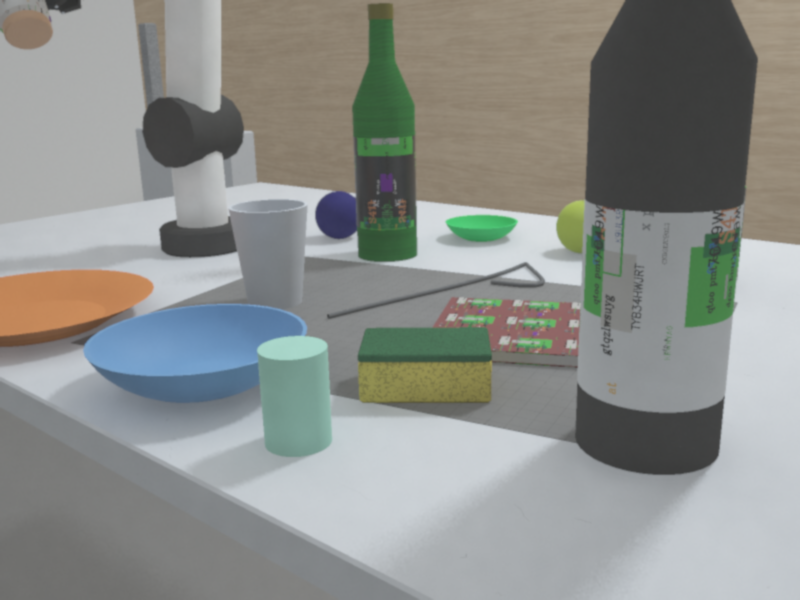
The z-distance from the camera to the bowl @ column 189, row 350 is 667 mm.
The camera is separated from the sponge @ column 425, row 365 by 566 mm.
Along the camera's viewing axis, the ball @ column 337, row 215 is 1082 mm out.
The point at column 461, row 169 is at a depth of 3759 mm.
Looking at the point at column 750, row 166 and the point at column 213, row 519, the one further back is the point at column 750, row 166.
Of the point at column 726, row 180 and the point at column 73, row 506, the one farther from the camera is the point at column 73, row 506.
Measured point to point, the sponge @ column 425, row 365 and the bowl @ column 189, row 350 are 218 mm apart.
Along the optical axis, the point at column 78, row 299 lies beyond the point at column 273, row 336 by 181 mm.
